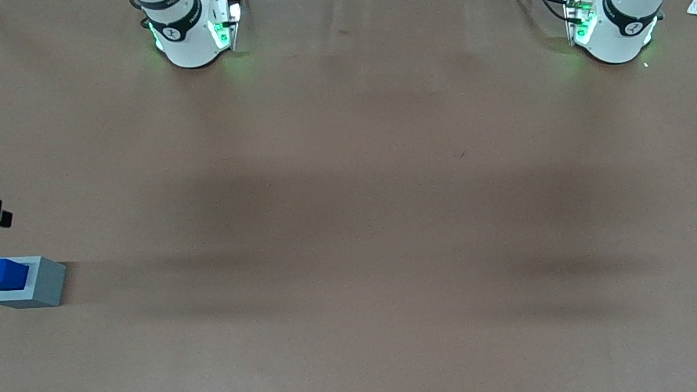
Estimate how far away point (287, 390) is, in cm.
102.2
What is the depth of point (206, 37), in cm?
124.3
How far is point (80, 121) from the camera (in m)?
1.247
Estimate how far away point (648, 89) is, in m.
1.243
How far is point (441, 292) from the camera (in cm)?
108.2
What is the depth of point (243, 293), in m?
1.092
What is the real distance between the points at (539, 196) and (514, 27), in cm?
46.6
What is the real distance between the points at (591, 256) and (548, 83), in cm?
44.3
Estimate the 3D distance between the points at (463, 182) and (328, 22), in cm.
56.2
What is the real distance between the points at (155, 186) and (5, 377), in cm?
48.0
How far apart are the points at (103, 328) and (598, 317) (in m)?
1.024
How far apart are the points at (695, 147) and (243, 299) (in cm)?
107.2
